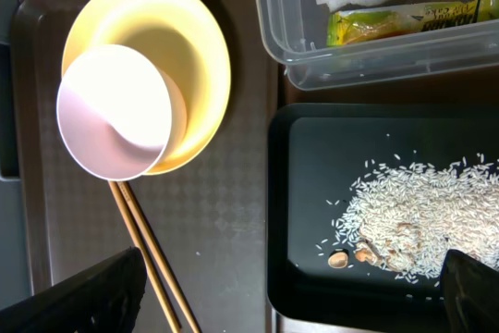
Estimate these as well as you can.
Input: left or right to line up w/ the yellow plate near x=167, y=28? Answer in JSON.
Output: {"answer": "left"}
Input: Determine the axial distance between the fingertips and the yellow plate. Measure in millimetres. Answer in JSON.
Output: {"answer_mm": 250}
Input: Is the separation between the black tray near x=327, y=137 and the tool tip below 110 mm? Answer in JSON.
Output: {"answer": false}
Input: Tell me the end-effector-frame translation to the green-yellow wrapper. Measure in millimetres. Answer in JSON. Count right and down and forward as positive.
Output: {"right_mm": 59, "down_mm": -74, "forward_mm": 193}
